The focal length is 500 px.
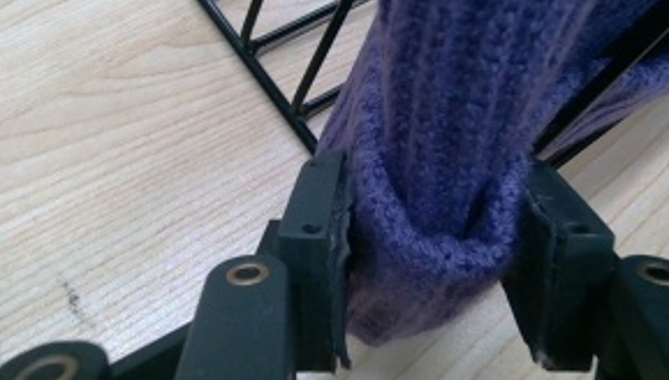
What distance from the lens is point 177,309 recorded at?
0.15 metres

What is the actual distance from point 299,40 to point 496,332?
119 mm

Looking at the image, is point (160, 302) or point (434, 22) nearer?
point (434, 22)

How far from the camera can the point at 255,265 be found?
0.07m

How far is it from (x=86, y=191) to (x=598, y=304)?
0.15m

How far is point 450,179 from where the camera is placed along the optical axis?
7.4 cm

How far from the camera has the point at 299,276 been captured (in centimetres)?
7.5

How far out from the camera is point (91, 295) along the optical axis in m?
0.15

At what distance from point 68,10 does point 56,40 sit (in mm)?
14

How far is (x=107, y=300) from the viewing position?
0.483ft

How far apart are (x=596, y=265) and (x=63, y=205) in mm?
149

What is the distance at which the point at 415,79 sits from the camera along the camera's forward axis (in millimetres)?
70

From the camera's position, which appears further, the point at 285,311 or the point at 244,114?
the point at 244,114

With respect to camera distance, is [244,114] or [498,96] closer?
[498,96]

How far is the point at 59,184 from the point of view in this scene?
16.0cm

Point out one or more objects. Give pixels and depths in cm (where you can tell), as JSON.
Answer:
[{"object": "rack", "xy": [262, 15]}, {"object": "beanie", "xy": [494, 26], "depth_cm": 6.1}]

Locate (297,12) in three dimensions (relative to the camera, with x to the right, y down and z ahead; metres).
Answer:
(-0.014, -0.066, 0.187)

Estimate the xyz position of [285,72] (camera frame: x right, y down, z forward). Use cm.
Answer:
(-1.7, -4.1, 17.7)
